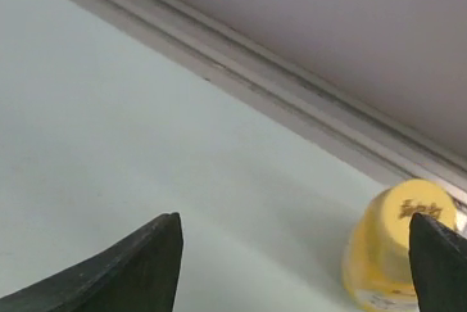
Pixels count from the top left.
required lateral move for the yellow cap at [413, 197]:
right
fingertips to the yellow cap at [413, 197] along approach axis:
4 cm
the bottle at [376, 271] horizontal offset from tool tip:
right by 4 cm
